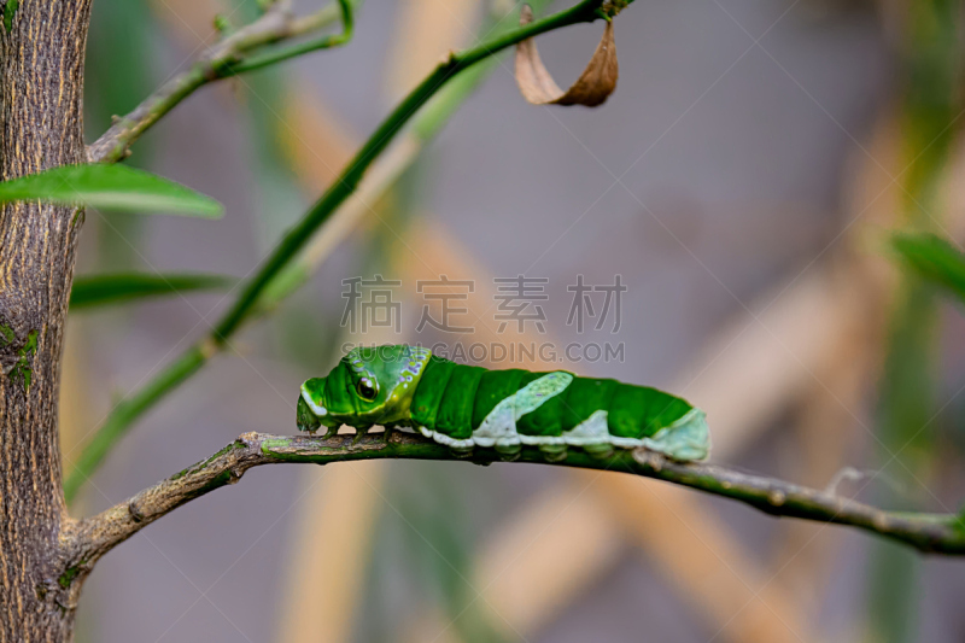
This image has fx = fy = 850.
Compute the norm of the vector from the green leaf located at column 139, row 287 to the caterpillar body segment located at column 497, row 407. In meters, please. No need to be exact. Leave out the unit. 0.04
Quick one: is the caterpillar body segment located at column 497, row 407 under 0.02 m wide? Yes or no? yes
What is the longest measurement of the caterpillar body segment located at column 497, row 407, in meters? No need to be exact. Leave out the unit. 0.04
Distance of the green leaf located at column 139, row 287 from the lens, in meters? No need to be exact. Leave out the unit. 0.09
